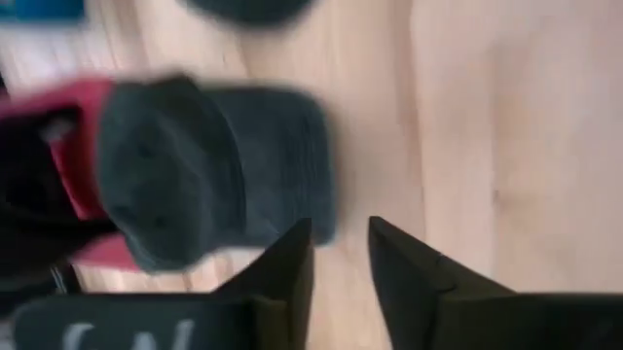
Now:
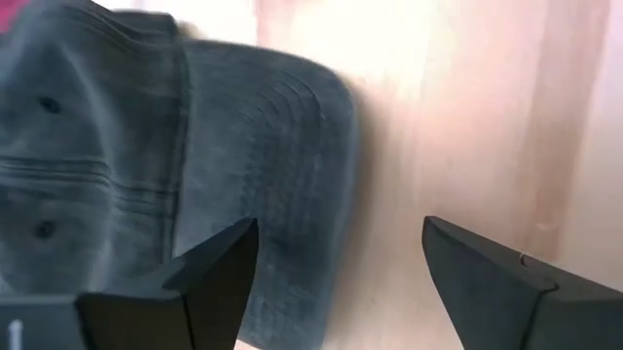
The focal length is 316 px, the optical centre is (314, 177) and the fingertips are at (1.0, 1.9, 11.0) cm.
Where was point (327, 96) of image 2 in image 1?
[310, 113]
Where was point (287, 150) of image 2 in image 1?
[297, 143]
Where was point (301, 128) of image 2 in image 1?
[300, 131]
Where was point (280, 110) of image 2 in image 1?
[285, 122]
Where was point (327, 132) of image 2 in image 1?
[313, 131]
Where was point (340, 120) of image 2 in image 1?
[319, 124]
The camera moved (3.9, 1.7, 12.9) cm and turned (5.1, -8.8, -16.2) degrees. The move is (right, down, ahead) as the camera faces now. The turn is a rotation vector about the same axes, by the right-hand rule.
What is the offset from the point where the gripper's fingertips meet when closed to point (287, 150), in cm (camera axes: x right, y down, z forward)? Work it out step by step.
Same point in image 1: (297, 143)
Lens distortion: small
With the camera's turn undone = (297, 143) rotated by (-5.1, 8.8, 16.2) degrees = (351, 174)
Parallax in x = 351 - 287 = 64 px
Pixels from centre = 351 - 314 = 37 px
Depth = (focal length * move right - pixels from centre * move ahead) / parallax = (316 * 3.9 - 37 * 12.9) / 64 = (1232.4 - 477.3) / 64 = 755.1 / 64 = 11.8 cm
Right of the camera = (x - centre x) * depth / focal length = (287 - 314) * 11.8 / 316 = -1.0 cm
Down from the camera = (y - centre y) * depth / focal length = (150 - 177) * 11.8 / 316 = -1.0 cm
From the fingertips = (right, down, depth) - fingertips = (-1.0, -1.0, 11.8) - (1.0, 1.9, 11.0) = (-2.0, -2.9, 0.8) cm
Is that point where the fingertips would close? no
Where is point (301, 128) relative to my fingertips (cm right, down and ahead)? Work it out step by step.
Same point in image 1: (300, 131)
Lens distortion: small
With the camera's turn undone = (300, 131) rotated by (-5.1, 8.8, 16.2) degrees = (357, 164)
Parallax in x = 357 - 301 = 56 px
Pixels from centre = 357 - 314 = 43 px
Depth = (focal length * move right - pixels from centre * move ahead) / parallax = (316 * 3.9 - 43 * 12.9) / 56 = (1232.4 - 554.7) / 56 = 677.7 / 56 = 12.1 cm
Right of the camera = (x - centre x) * depth / focal length = (301 - 314) * 12.1 / 316 = -0.5 cm
Down from the camera = (y - centre y) * depth / focal length = (128 - 177) * 12.1 / 316 = -1.9 cm
From the fingertips = (right, down, depth) - fingertips = (-0.5, -1.9, 12.1) - (1.0, 1.9, 11.0) = (-1.5, -3.8, 1.1) cm
Is that point where the fingertips would close? no
